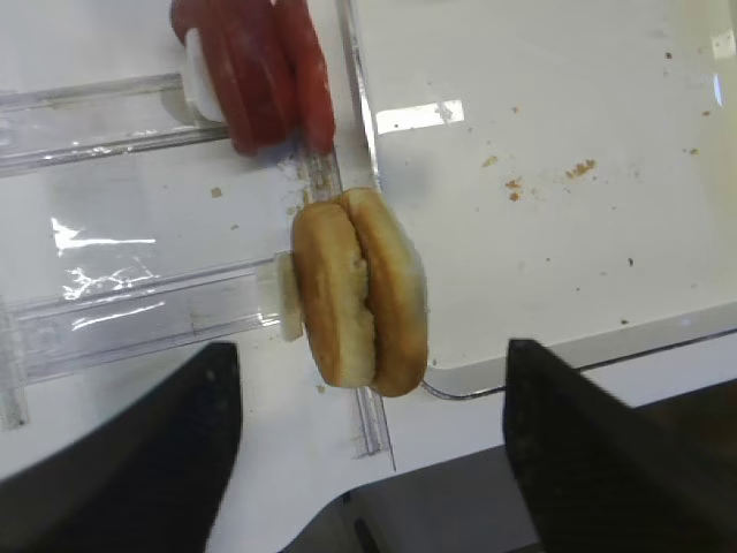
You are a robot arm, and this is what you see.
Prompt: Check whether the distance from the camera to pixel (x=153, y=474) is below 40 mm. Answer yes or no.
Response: No.

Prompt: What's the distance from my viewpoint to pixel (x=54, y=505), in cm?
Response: 6.2 cm.

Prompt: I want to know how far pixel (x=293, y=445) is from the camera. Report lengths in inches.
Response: 12.0 in.

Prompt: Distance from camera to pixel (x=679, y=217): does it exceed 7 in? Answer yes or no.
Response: Yes.

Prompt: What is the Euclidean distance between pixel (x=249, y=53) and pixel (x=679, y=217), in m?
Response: 0.267 m.

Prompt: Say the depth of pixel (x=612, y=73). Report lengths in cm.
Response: 33.3 cm.

